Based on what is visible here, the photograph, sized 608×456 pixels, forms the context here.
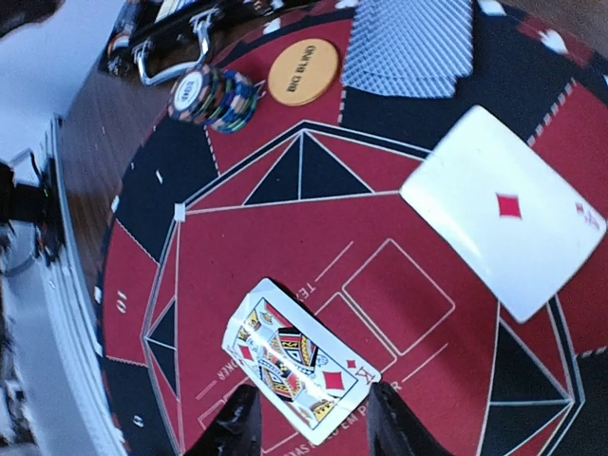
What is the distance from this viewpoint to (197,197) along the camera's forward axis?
0.217 metres

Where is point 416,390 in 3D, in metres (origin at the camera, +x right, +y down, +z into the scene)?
(0.051, 0.078, 0.133)

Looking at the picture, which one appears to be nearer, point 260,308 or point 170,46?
point 260,308

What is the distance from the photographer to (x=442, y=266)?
0.137 m

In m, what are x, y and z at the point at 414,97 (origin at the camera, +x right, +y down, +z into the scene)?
(0.054, -0.065, 0.150)

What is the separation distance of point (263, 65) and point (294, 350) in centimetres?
18.3

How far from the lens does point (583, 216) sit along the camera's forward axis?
106mm

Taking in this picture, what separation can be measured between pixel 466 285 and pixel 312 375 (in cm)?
8.8

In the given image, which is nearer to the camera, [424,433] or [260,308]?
[424,433]

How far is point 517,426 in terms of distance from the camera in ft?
0.352

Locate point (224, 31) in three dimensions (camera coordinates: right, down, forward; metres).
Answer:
(-0.072, -0.167, 0.238)

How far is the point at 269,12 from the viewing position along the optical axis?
0.203m

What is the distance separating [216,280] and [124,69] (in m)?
0.276

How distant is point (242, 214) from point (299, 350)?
0.288ft

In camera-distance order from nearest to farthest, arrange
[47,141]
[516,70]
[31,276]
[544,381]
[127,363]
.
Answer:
[544,381] < [516,70] < [127,363] < [31,276] < [47,141]

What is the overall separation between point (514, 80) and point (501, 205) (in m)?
0.067

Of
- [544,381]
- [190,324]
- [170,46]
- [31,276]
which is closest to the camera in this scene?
[544,381]

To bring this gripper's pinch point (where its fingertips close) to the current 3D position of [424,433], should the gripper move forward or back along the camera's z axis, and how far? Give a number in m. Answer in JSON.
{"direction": "back", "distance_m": 0.032}

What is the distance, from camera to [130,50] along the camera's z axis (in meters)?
0.265

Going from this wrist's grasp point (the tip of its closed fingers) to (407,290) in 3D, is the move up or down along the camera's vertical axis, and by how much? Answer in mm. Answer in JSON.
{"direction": "up", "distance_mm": 25}

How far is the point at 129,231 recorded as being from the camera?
0.842 ft

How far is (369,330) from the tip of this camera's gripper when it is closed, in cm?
6.4

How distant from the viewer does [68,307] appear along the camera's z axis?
1.054ft

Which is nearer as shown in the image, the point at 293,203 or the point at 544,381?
the point at 544,381

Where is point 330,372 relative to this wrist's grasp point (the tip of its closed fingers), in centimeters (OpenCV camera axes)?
(0.9, 1.9, 5.8)

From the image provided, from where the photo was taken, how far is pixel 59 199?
0.373 m

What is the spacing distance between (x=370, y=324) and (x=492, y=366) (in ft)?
0.204
